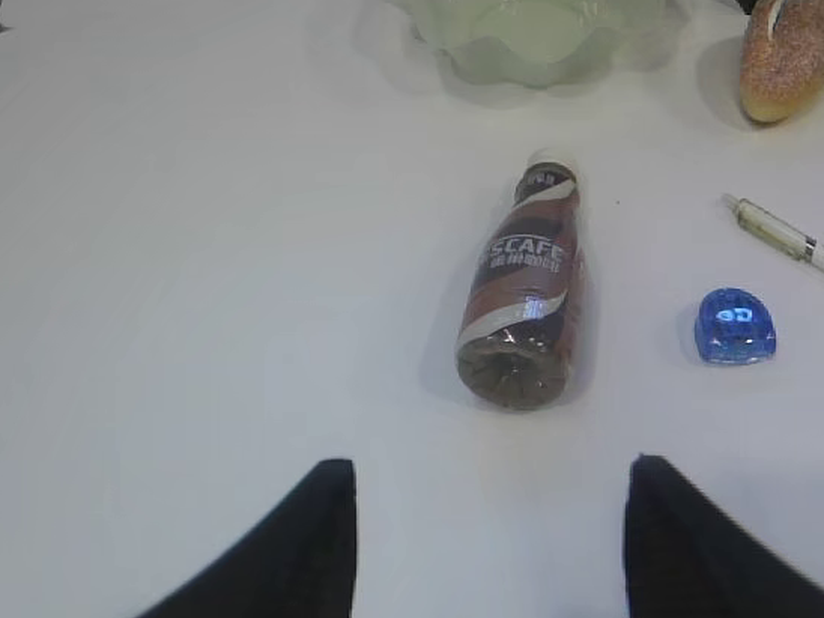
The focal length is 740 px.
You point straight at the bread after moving 19 cm to the right and 7 cm up.
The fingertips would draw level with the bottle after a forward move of 21 cm.
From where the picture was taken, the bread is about 46 cm away.
